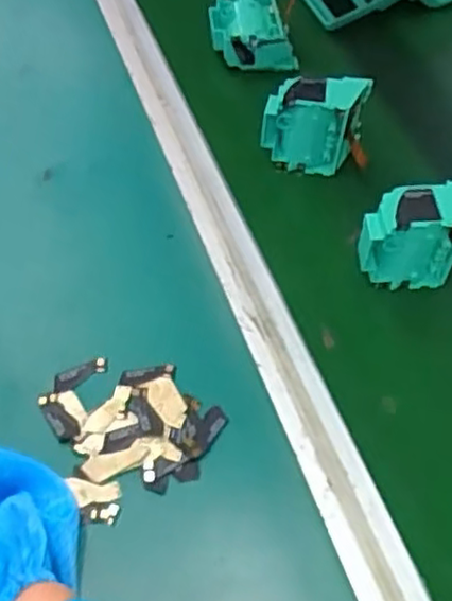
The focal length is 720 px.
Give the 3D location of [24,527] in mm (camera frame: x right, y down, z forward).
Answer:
(-100, 112, 376)

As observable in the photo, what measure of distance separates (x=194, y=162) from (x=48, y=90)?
6.08 inches

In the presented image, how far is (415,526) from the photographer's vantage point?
439 mm

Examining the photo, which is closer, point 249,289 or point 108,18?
point 249,289

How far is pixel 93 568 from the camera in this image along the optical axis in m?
0.414

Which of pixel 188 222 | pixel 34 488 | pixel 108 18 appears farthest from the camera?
pixel 108 18

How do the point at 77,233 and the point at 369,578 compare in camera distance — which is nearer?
the point at 369,578

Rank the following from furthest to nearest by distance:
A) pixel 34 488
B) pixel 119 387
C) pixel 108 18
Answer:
pixel 108 18 > pixel 119 387 > pixel 34 488

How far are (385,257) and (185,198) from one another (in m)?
0.161

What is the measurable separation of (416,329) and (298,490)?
14.4 cm

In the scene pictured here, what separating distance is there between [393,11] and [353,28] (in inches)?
1.87

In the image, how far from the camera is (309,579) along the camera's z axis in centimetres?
41.2

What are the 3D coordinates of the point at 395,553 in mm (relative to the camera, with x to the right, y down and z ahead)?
(95, 140, 419)

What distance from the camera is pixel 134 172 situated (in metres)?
0.565

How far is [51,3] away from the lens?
702mm

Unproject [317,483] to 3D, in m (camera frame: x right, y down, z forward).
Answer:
(0.054, 0.107, 0.437)

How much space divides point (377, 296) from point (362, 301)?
0.038 feet

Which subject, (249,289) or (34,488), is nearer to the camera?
(34,488)

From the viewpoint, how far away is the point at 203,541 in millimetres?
424

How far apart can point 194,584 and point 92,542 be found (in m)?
0.061

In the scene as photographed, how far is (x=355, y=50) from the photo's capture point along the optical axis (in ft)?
2.265

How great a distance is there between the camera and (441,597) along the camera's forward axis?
42.2 centimetres

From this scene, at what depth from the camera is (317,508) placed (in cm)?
43.0
